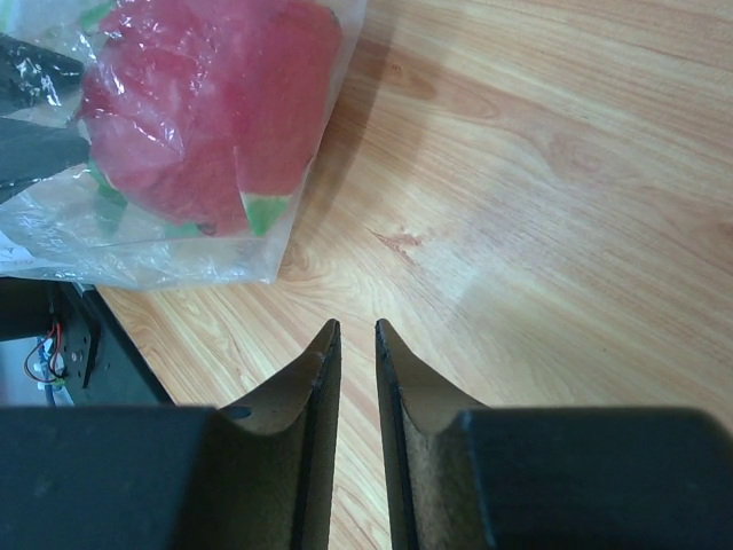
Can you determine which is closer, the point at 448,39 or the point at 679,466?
the point at 679,466

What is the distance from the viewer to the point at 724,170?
0.397 ft

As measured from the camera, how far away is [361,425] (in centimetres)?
21.1

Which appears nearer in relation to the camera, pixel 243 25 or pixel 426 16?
pixel 243 25

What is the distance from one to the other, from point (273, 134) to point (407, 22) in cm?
7.4

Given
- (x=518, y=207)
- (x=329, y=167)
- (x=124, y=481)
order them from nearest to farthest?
(x=124, y=481), (x=518, y=207), (x=329, y=167)

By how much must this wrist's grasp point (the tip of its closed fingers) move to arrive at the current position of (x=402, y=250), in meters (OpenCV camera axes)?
(0.019, -0.030, 0.041)

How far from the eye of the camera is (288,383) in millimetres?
91

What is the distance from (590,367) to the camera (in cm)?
14.6

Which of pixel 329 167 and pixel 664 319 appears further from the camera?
pixel 329 167

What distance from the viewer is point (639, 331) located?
136 millimetres

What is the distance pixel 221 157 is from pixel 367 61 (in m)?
0.08

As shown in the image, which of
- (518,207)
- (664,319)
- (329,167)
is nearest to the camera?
(664,319)

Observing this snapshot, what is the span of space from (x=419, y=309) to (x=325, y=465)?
10.2 cm

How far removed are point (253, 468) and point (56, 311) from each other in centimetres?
48.3

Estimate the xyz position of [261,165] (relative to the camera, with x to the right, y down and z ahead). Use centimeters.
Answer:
(-3.8, -4.1, 17.1)

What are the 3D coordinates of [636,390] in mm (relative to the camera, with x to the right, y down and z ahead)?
(87, 37, 138)

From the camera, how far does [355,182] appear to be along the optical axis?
0.669 ft

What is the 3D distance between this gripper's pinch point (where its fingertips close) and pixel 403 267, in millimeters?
51

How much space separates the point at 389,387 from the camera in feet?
0.30

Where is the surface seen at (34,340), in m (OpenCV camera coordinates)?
(-0.379, 0.079, 0.509)

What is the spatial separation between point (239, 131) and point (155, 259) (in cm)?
8.7

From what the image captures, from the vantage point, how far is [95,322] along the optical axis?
1.313 feet

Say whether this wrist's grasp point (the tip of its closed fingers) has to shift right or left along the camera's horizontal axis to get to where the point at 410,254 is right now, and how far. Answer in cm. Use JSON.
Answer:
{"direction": "right", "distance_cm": 2.2}

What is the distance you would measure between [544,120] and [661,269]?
61 millimetres

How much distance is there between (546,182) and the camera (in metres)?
0.15

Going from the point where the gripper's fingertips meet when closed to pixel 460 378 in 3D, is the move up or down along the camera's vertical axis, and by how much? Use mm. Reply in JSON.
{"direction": "down", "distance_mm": 22}
